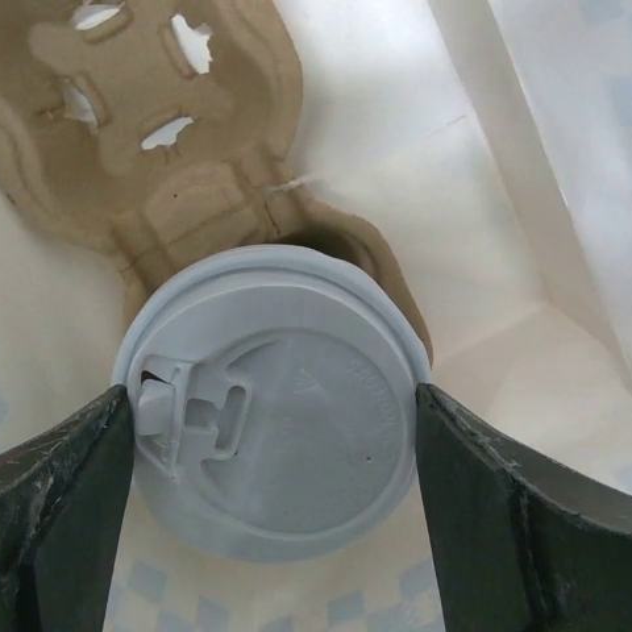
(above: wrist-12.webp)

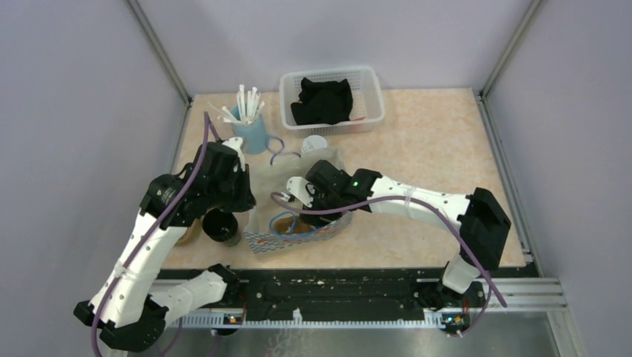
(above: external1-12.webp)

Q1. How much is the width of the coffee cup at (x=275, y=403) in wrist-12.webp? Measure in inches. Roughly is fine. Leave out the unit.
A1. 3

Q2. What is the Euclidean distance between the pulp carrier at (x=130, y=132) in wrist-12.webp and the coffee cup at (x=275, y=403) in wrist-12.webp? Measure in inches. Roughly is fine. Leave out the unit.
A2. 5

